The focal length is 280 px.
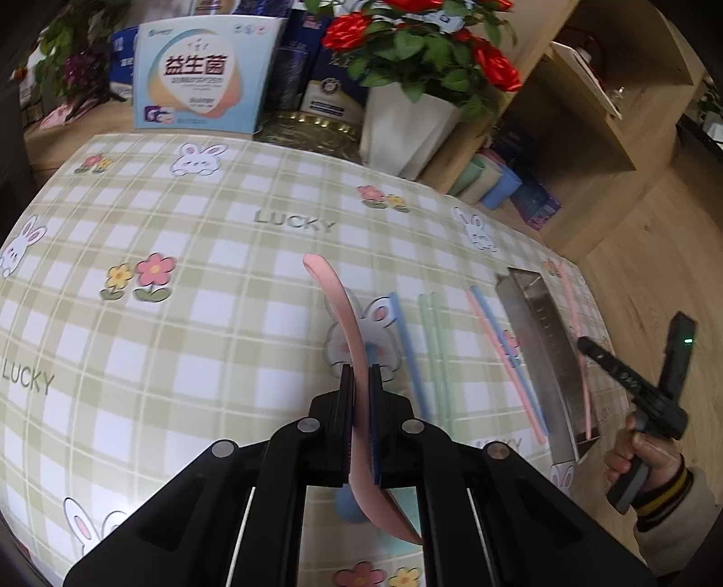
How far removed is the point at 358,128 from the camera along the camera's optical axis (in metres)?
0.564

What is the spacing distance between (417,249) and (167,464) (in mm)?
354

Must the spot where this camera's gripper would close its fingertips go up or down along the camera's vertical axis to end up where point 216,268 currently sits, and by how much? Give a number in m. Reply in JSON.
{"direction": "up", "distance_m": 0.065}

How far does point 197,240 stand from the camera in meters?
0.241

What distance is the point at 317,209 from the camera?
325 mm

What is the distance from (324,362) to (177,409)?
12.6cm

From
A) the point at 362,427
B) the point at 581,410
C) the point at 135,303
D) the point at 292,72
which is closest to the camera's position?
the point at 362,427

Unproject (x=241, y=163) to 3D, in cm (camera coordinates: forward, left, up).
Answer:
(32.8, 16.3, 19.1)

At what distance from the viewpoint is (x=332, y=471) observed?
6.0cm

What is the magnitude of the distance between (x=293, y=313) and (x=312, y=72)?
1.880 ft

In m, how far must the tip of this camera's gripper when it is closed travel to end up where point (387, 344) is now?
0.130

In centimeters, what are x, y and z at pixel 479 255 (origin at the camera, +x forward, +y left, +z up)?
(40.8, -18.9, 7.2)

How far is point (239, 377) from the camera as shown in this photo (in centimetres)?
19.3

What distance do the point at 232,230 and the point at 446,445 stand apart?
0.908 ft

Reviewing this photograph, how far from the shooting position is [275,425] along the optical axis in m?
0.184

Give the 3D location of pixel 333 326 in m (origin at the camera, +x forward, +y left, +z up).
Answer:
(0.247, 0.024, -0.023)

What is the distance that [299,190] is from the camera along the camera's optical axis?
33.5 cm

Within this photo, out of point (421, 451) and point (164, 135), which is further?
point (164, 135)

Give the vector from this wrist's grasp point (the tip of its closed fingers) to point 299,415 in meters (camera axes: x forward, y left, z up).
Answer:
(0.065, 0.045, -0.052)

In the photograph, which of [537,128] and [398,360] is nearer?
[398,360]

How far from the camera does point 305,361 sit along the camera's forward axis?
220mm

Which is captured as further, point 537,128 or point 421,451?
point 537,128

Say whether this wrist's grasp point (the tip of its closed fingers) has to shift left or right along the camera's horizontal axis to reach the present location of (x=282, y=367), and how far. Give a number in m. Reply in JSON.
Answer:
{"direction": "left", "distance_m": 0.061}

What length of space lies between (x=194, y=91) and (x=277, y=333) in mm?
464

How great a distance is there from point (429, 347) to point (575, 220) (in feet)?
2.055

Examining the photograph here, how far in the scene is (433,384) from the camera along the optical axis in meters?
0.251

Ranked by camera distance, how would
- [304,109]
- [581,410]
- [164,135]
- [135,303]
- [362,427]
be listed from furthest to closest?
[304,109] > [164,135] > [581,410] > [135,303] > [362,427]
